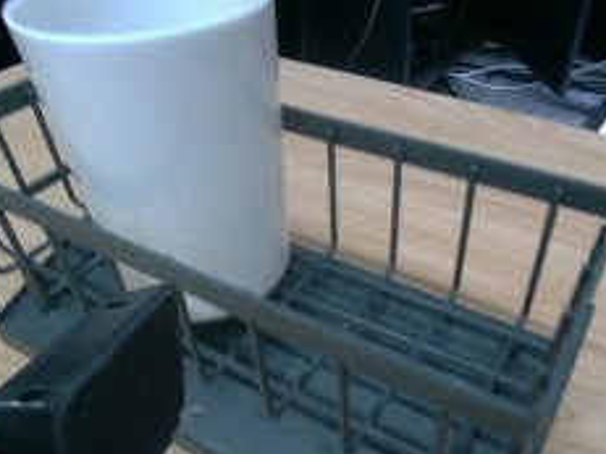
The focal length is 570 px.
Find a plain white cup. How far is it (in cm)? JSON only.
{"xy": [148, 48], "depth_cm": 13.5}
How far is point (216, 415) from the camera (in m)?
0.213
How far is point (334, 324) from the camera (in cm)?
22.1
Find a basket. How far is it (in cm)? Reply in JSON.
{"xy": [376, 376], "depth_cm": 12.7}
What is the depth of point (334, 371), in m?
0.215
